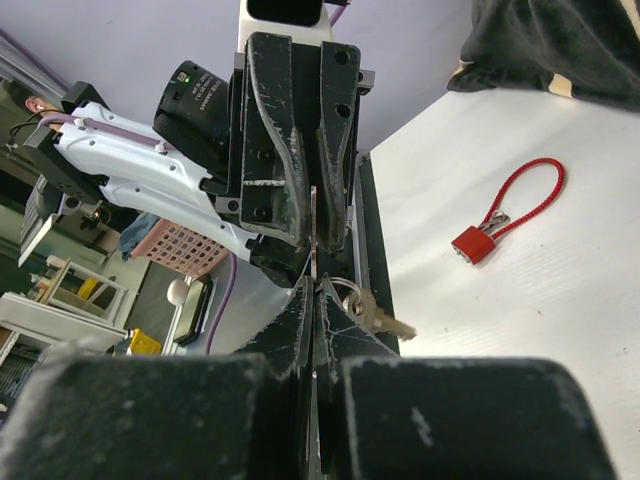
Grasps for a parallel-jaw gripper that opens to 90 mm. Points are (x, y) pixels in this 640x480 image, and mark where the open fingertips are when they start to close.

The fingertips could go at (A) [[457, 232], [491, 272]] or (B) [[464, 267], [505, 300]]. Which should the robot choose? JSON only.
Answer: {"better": "A", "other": "slips"}

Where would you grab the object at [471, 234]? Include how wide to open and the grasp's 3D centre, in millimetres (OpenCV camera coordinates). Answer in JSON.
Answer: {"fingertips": [[458, 267], [495, 229]], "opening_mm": 56, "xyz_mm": [168, 8, 417]}

